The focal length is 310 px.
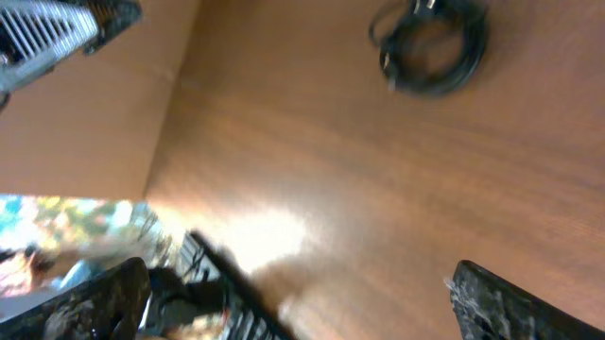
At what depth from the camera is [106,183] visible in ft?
2.913

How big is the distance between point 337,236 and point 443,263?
0.146 metres

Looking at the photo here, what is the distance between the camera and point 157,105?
0.914 metres

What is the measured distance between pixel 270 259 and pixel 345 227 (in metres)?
0.165

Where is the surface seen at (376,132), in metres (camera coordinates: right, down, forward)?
(0.104, -0.049, 0.416)

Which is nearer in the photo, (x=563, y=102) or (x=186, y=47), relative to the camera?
(x=563, y=102)

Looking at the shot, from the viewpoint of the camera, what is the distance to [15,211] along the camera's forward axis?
171.6 centimetres

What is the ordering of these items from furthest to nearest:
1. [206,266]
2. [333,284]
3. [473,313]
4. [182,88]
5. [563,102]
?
1. [182,88]
2. [206,266]
3. [333,284]
4. [563,102]
5. [473,313]

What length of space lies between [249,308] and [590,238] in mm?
448

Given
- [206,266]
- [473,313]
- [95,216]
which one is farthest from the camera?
[95,216]

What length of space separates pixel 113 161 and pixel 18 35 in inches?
29.92

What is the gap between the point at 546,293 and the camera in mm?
270

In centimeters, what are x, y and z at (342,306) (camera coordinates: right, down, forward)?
(5.8, 18.6, 41.2)

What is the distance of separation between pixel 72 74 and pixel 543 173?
3.116 ft

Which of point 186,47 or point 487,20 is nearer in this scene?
point 487,20

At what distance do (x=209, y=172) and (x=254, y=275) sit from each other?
10.87 inches

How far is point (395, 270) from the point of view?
369 millimetres

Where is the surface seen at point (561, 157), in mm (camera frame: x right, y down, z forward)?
(240, -11, 277)

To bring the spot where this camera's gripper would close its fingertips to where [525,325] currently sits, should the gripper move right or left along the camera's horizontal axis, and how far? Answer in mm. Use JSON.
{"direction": "right", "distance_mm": 48}

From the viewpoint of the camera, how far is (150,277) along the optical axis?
468 mm

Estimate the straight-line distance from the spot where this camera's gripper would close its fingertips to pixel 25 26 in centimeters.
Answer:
25.4

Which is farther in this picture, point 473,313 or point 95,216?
point 95,216

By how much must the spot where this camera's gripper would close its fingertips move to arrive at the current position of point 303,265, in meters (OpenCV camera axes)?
(0.007, 0.114, 0.376)

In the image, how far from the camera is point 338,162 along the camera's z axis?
1.489 ft

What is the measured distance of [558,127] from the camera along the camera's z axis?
0.282 m

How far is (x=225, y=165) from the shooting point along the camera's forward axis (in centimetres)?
66.5

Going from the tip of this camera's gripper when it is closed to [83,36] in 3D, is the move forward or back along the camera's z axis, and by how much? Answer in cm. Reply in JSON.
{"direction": "forward", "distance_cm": 12.4}
